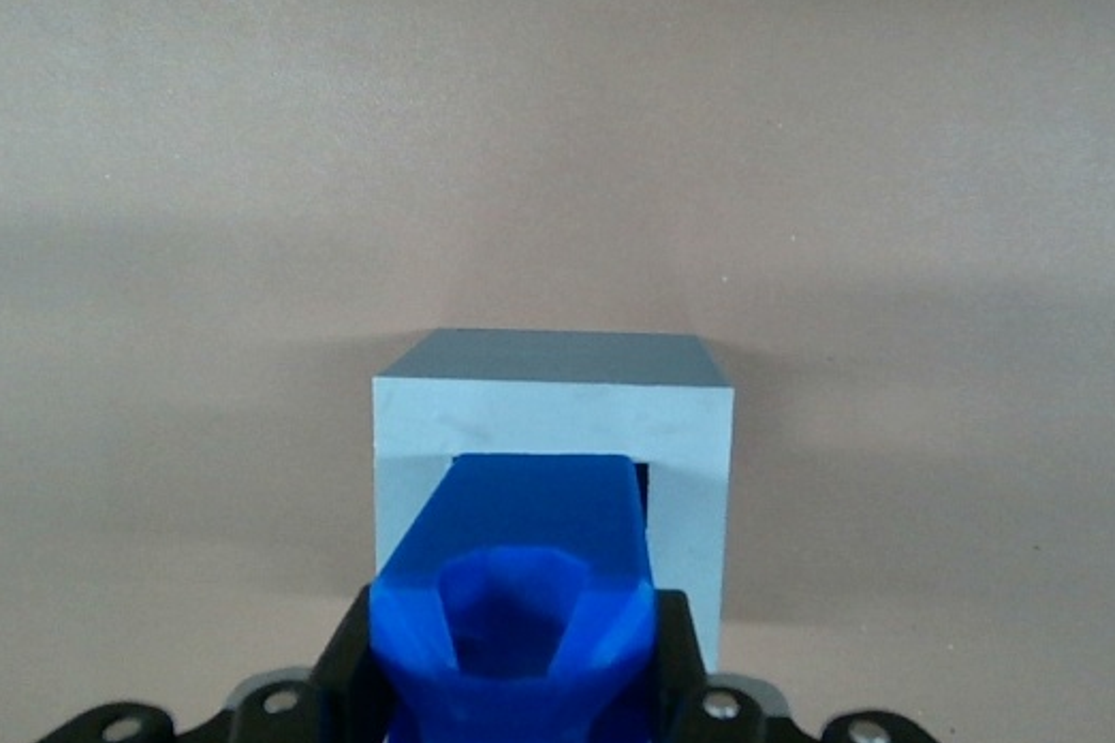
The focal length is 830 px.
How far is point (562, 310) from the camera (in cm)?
28.0
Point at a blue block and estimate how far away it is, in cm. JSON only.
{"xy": [513, 605], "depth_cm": 14.3}
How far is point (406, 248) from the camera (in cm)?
27.7
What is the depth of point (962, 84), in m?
0.267
